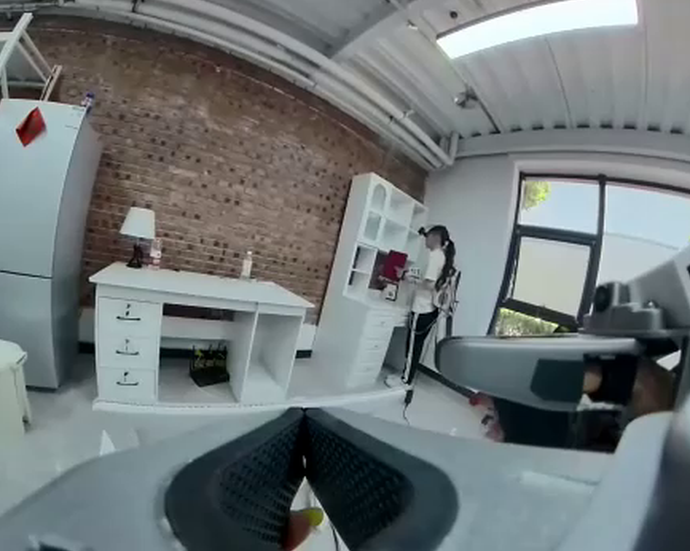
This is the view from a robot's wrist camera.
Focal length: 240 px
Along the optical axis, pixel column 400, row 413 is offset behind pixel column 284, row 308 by 0.4 meters.
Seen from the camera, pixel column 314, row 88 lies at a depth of 1.9 meters.
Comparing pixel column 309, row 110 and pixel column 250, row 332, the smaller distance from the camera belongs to pixel column 250, row 332.
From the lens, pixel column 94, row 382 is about 0.9 meters away.
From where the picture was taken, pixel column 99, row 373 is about 0.8 meters away.
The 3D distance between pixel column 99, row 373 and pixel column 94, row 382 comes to 0.3 meters.
